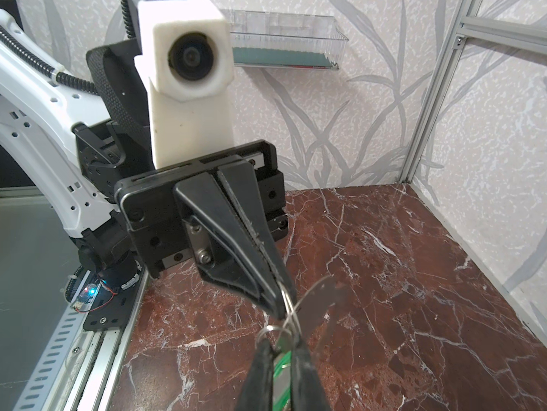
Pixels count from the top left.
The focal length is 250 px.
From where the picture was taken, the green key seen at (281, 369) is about 8.1 cm away.
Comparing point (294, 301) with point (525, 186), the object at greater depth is point (525, 186).
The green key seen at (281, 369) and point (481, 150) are 70.1 cm apart.
